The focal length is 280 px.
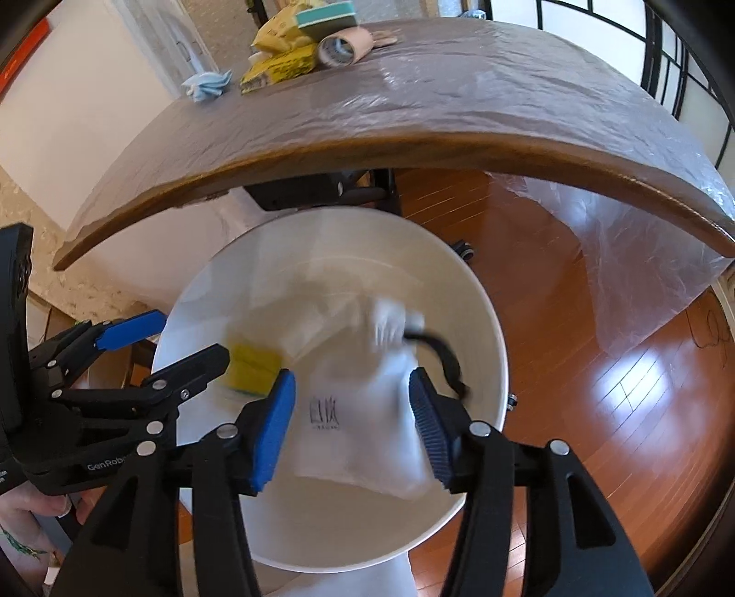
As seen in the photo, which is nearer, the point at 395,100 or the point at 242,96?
the point at 395,100

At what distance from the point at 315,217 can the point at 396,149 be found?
0.463 feet

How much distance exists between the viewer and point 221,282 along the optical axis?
243mm

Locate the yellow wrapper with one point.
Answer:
(252, 372)

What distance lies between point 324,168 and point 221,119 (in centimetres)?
12.3

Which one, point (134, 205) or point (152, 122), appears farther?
point (152, 122)

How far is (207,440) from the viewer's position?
69 mm

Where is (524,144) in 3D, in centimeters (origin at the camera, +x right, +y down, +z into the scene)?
(6.0, -5.8, 7.3)

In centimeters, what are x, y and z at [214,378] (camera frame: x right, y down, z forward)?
(-6.9, 3.3, 12.5)

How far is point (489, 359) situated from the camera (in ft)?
0.487

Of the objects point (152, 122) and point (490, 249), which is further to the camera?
point (490, 249)

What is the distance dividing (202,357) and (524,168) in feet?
0.530

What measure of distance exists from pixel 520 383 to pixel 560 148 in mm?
881

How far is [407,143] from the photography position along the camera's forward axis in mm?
88

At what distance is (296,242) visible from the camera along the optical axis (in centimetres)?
23.6

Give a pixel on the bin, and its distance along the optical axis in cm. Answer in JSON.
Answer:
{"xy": [321, 239], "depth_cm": 23.0}

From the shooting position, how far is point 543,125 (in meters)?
0.074

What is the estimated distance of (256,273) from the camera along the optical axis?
9.74 inches

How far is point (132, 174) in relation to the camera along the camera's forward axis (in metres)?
0.171

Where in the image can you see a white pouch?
(359, 413)
